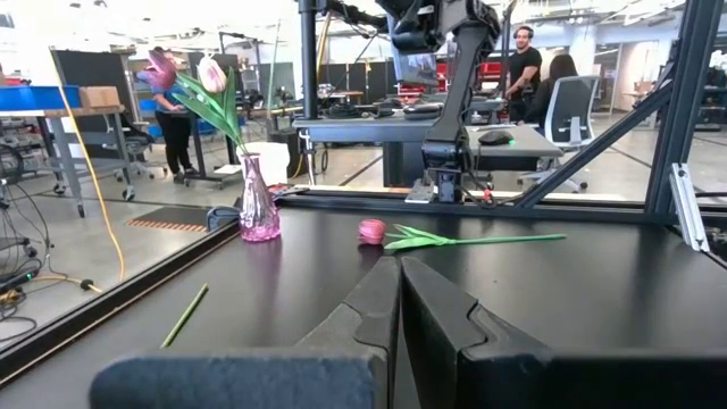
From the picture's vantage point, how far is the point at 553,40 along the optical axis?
428.2cm

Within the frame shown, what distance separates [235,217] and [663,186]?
2.435 feet

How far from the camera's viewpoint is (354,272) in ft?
1.664

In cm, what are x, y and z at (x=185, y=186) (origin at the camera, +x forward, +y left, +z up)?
(433.2, 214.4, 24.8)

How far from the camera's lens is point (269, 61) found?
191.04 inches

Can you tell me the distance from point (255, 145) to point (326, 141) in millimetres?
2196

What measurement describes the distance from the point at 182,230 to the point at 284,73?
9.133 feet

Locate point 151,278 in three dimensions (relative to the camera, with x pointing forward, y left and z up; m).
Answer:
(0.490, 0.289, -0.095)

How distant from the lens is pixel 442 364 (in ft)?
0.207

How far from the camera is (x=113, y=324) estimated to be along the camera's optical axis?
40.9 centimetres

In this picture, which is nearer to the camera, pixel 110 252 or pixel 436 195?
pixel 436 195

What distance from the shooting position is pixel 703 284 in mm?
444

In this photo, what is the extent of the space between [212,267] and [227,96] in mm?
252

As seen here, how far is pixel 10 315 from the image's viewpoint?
1930 millimetres

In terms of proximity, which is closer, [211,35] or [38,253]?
[38,253]

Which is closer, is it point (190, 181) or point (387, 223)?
point (387, 223)

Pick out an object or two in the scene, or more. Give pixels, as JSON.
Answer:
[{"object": "purple glass vase", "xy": [258, 205]}]

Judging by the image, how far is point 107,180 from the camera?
176.47 inches
